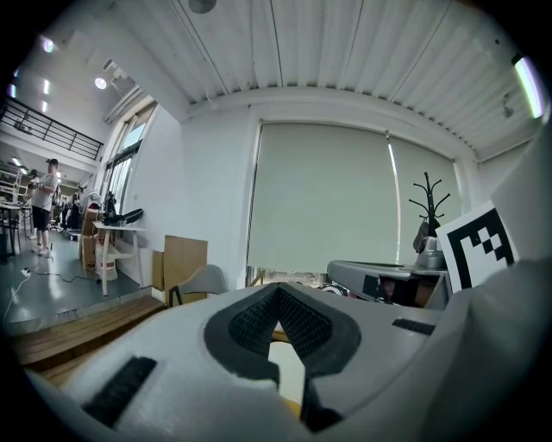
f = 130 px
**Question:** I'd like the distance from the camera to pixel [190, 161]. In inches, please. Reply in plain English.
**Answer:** The estimated depth of pixel [190, 161] from the camera is 52.7 in.

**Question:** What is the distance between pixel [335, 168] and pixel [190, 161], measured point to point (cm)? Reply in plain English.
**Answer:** The distance from pixel [335, 168] to pixel [190, 161] is 171.8 cm.

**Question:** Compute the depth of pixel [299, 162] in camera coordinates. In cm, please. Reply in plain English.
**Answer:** The z-distance from the camera to pixel [299, 162] is 138.3 cm.

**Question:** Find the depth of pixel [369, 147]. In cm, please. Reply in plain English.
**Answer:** From where the picture was taken, pixel [369, 147] is about 130.3 cm away.

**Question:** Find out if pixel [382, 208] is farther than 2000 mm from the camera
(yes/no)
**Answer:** no

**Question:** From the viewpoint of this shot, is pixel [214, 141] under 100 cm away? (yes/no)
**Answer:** no

